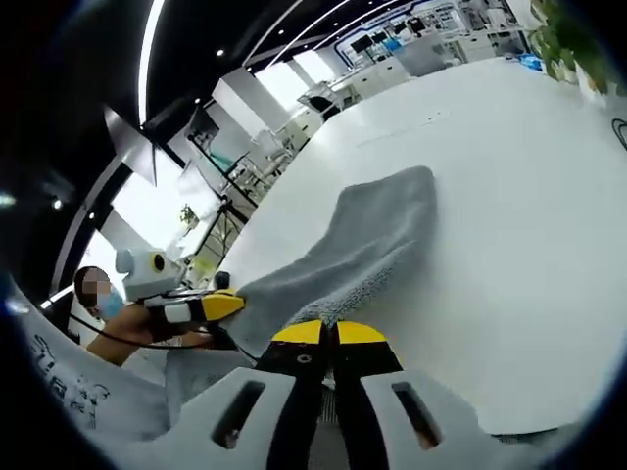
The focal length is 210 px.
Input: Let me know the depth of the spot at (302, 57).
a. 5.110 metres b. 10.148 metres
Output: a
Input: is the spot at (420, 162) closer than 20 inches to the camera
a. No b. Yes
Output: b
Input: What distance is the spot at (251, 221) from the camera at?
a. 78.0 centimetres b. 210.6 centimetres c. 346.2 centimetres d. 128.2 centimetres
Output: a
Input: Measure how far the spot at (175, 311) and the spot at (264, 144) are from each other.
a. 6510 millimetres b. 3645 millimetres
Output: b
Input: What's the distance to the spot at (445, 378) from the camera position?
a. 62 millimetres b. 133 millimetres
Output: b
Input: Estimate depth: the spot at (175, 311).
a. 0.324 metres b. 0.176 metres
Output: b
